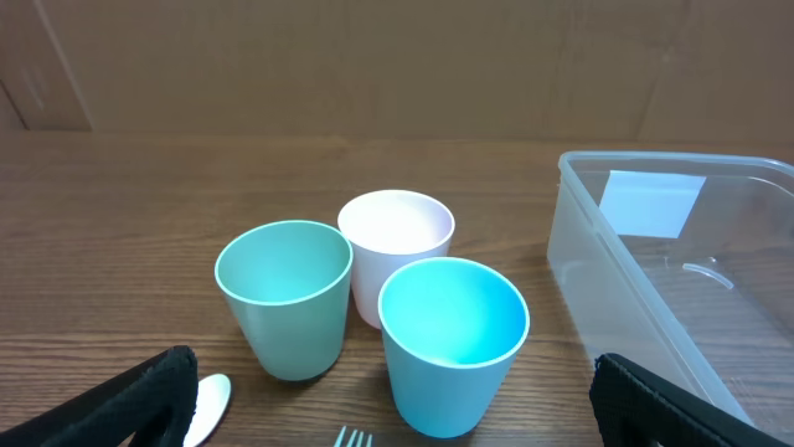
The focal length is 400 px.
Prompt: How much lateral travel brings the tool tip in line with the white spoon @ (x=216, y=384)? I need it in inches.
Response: Left: 4.5 inches

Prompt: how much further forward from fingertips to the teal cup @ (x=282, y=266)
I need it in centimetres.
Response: 16.5 centimetres

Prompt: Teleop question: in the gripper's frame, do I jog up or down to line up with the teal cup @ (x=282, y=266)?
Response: Down

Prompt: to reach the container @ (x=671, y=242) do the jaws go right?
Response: Yes

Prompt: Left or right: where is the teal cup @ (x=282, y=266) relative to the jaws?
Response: Left

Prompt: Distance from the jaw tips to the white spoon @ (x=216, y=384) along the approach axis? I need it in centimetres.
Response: 11.1 centimetres

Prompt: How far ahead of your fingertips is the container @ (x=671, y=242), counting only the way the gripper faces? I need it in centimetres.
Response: 25.2 centimetres

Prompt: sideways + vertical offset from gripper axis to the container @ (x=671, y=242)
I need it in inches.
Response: Right: 9.9 inches, down: 4.1 inches

